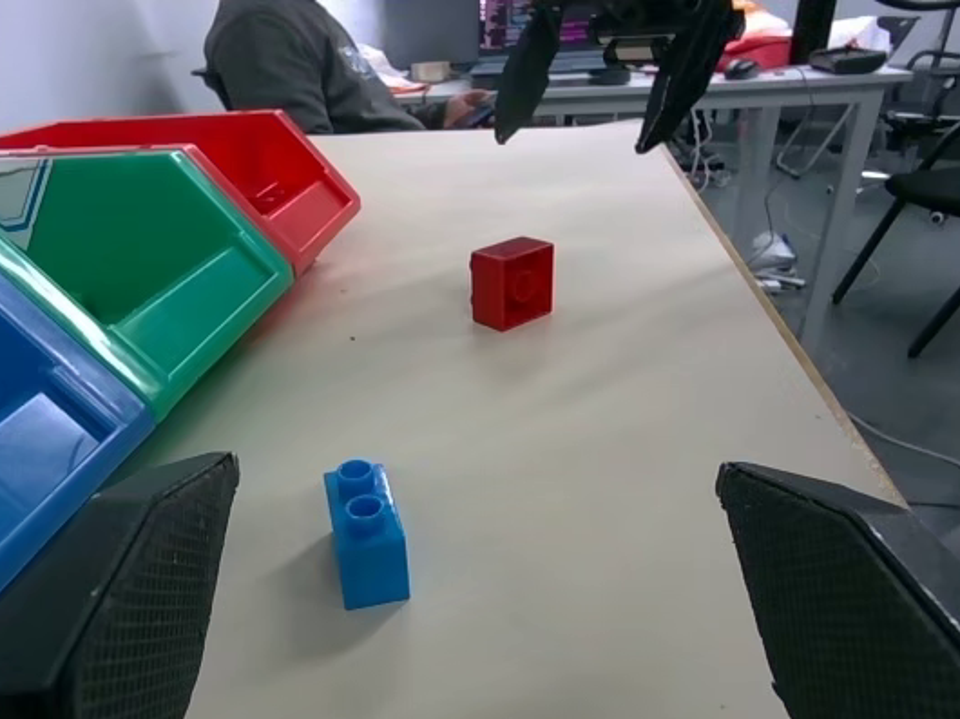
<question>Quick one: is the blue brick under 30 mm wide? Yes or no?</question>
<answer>yes</answer>
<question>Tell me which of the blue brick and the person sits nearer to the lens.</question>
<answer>the blue brick</answer>
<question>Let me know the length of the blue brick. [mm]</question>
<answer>38 mm</answer>
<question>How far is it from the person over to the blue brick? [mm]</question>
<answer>1059 mm</answer>
